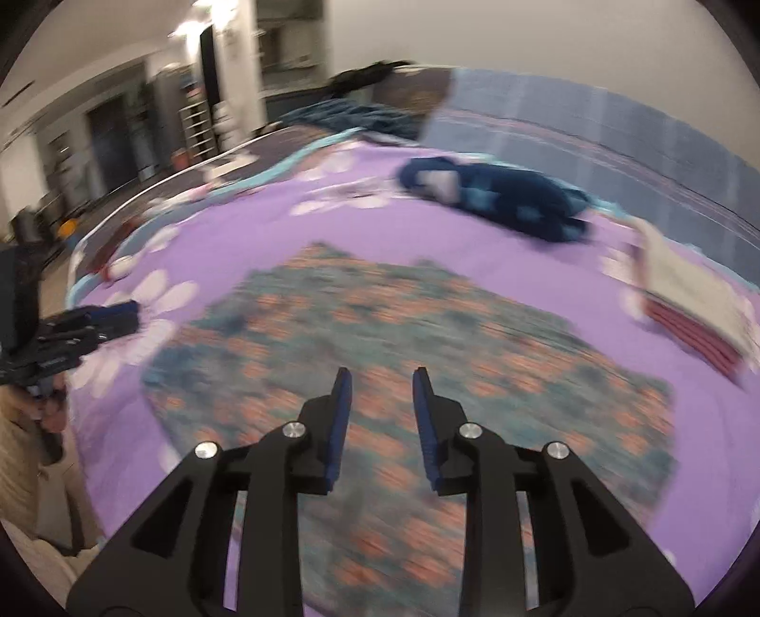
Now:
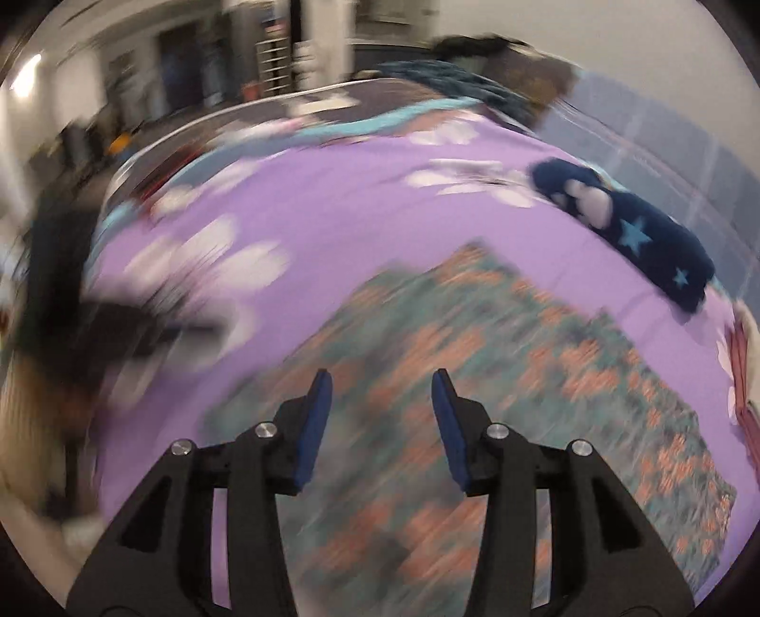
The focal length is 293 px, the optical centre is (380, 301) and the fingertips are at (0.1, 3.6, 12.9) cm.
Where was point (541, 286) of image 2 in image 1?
[364, 259]
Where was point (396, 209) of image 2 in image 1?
[275, 236]
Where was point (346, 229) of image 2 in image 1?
[238, 259]
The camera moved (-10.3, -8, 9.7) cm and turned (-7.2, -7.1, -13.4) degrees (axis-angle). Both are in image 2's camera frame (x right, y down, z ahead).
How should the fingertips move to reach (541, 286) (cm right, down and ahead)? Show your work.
Match in image 1: (364, 259)
Lens distortion: too large to triangulate
Depth by eye ≈ 25.0 cm
Right of the camera ≈ 15.5 cm
Down from the camera ≈ -1.4 cm
From the fingertips = (right, down, depth) − fingertips = (15.5, -1.4, 25.0) − (0.1, 3.6, 12.9) = (15.4, -5.0, 12.1) cm
Between the fingers? no
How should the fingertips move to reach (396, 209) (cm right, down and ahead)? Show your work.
Match in image 1: (275, 236)
Lens distortion: too large to triangulate
Depth by eye ≈ 34.7 cm
Right of the camera ≈ 2.0 cm
Down from the camera ≈ -11.4 cm
From the fingertips = (right, down, depth) − fingertips = (2.0, -11.4, 34.7) − (0.1, 3.6, 12.9) = (1.9, -15.0, 21.8) cm
Between the fingers? no
